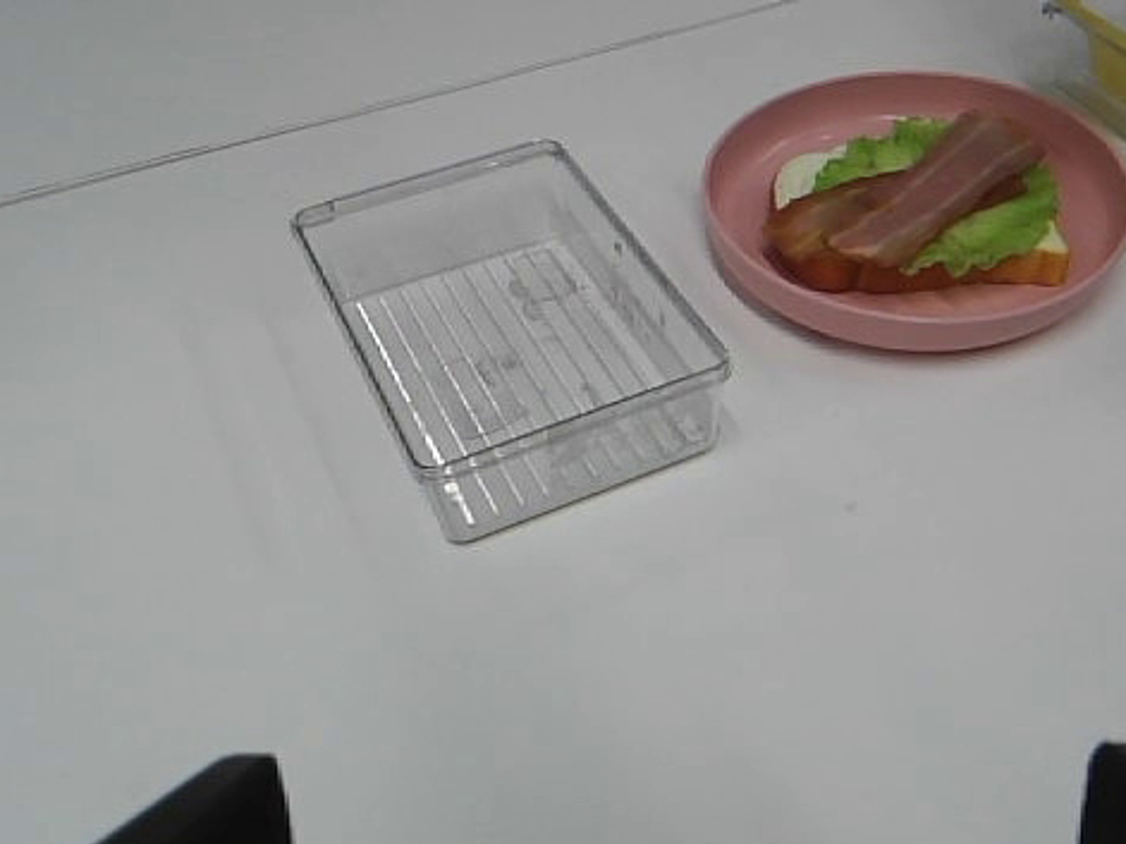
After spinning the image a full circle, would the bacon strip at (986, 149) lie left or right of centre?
Right.
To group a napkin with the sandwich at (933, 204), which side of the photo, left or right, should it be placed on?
Right.
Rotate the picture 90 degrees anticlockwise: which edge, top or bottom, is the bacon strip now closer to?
Top.
